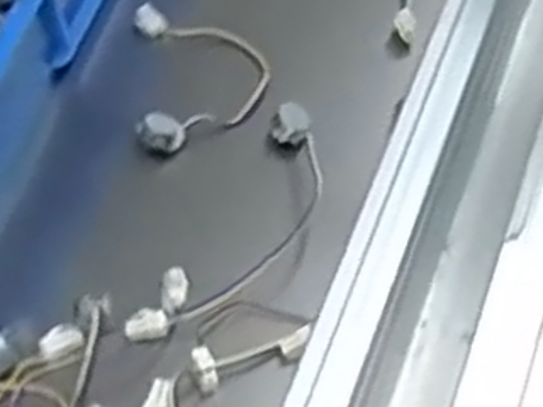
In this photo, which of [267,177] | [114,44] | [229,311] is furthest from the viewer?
[114,44]

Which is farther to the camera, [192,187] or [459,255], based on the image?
[192,187]

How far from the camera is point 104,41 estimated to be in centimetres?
81.9

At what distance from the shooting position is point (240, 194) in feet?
2.475

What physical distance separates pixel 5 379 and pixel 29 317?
86 millimetres

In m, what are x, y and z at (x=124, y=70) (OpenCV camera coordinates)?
(-0.108, -0.099, 0.819)

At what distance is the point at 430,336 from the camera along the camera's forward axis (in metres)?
0.645

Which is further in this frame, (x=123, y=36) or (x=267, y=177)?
(x=123, y=36)

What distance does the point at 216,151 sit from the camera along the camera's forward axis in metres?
0.759

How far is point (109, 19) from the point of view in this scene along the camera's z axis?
819mm

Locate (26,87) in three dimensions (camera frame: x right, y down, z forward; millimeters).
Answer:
(-173, -82, 786)

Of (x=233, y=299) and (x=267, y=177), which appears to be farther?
(x=267, y=177)

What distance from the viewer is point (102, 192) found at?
814mm

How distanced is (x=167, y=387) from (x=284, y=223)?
6.15 inches

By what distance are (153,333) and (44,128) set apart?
204mm

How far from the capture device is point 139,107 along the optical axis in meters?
0.808

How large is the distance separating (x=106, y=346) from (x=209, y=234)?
5.41 inches

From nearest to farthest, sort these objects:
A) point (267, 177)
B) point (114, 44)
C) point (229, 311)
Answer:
point (229, 311) < point (267, 177) < point (114, 44)

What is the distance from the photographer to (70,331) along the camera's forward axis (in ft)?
2.188

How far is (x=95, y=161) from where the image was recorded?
82.1cm

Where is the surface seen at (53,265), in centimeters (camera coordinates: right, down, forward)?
(-15.2, 4.3, 78.1)

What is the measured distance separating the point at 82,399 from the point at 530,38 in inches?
15.28
